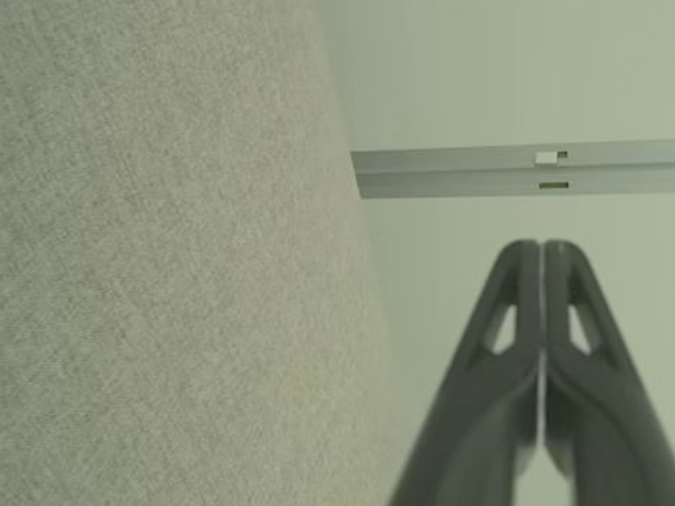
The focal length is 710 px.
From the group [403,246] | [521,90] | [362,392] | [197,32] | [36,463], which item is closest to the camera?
[36,463]

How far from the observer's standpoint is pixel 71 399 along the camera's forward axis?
227 millimetres

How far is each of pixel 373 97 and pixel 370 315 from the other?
1.191ft

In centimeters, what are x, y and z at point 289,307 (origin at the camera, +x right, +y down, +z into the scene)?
(-2.1, 2.6, 35.9)

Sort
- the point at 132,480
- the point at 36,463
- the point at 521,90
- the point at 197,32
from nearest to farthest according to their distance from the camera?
the point at 36,463, the point at 132,480, the point at 197,32, the point at 521,90

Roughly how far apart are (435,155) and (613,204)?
8.45 inches

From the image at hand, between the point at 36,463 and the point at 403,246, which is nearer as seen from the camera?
the point at 36,463

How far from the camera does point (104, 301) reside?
23.8 cm

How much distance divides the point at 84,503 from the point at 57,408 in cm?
3.2

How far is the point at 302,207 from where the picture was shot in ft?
1.25

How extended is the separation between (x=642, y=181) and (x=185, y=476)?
628 mm

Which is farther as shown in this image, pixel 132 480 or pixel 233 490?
pixel 233 490

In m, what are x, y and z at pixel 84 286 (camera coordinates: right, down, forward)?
(-0.072, 0.010, 0.230)

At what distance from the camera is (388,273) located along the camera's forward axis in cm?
91.5

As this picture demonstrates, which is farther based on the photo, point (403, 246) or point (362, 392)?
point (403, 246)

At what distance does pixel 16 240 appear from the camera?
0.21m

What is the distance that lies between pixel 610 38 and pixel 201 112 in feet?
1.72

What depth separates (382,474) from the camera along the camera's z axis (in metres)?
0.49

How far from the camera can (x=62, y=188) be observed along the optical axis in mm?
222

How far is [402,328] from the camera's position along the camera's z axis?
3.136 ft

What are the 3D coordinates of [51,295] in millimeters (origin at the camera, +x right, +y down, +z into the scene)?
(-77, 12, 220)

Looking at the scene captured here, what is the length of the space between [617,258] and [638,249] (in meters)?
0.03

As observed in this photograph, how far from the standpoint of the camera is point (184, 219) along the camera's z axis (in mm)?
277
